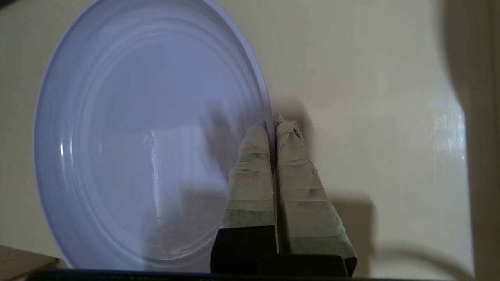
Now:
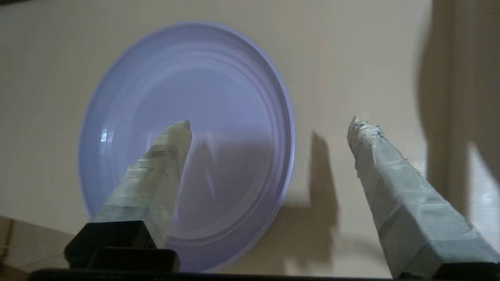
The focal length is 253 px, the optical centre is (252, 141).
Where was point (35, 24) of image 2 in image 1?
out of view
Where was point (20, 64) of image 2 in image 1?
out of view
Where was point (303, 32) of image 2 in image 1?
out of view
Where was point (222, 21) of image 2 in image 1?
out of view
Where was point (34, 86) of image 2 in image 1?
out of view
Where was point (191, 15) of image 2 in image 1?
out of view
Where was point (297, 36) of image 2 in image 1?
out of view
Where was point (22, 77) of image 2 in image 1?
out of view
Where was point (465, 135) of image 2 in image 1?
out of view
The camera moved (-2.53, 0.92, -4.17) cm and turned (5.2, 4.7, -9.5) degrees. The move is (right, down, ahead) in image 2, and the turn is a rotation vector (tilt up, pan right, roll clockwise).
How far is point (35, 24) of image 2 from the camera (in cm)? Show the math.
Match in image 1: out of view, so can't triangulate
Depth ≈ 31.3 cm
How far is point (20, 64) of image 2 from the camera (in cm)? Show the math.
Match in image 1: out of view, so can't triangulate
Depth ≈ 31.2 cm
